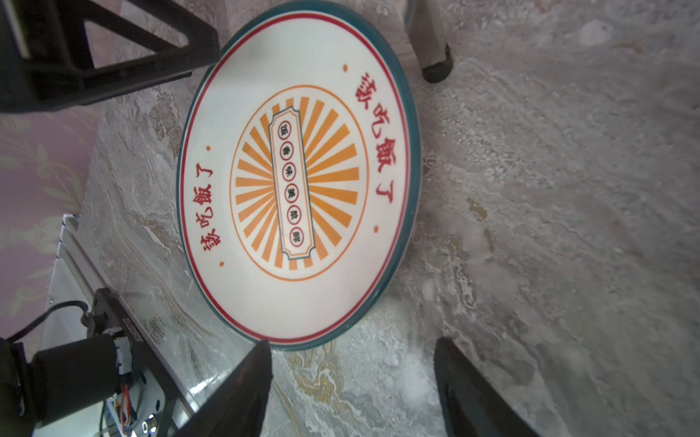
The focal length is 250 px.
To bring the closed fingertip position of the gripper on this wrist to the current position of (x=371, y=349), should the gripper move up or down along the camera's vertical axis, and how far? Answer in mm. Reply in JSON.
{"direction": "down", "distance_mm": 23}

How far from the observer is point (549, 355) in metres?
0.106

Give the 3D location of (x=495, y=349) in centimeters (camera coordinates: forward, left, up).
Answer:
(11.5, -6.8, -5.9)

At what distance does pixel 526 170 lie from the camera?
113 millimetres

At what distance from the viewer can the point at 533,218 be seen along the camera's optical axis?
0.363 feet

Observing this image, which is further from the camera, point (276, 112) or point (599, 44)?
point (276, 112)

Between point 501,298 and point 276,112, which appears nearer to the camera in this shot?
point 501,298

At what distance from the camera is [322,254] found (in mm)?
154

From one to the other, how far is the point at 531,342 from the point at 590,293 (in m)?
0.030

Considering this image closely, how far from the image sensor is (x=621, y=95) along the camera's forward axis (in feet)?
0.325

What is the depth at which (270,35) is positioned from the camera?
6.38 inches

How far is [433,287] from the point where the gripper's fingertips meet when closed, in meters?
0.057

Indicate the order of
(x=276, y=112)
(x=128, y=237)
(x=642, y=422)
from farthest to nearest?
1. (x=128, y=237)
2. (x=276, y=112)
3. (x=642, y=422)

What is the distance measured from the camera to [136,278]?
28.7cm

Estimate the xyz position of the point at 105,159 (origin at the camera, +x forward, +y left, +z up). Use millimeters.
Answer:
(350, 351, 73)

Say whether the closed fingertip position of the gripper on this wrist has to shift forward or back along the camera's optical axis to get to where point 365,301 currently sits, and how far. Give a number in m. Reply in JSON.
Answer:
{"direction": "forward", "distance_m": 0.030}

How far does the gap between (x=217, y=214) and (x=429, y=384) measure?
18.1 centimetres

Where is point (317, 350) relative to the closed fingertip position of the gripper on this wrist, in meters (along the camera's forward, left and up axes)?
(0.067, 0.022, -0.033)

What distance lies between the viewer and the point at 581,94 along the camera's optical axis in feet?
0.344

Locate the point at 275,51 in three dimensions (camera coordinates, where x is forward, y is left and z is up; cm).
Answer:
(16.4, 5.0, 10.1)

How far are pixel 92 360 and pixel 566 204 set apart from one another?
40.0 cm

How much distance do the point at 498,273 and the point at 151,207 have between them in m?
0.340

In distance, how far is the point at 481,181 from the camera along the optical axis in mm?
121

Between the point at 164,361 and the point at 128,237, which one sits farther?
the point at 128,237

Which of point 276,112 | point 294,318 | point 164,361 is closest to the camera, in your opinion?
point 294,318

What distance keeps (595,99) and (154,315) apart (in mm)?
382

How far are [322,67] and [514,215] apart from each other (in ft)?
0.430
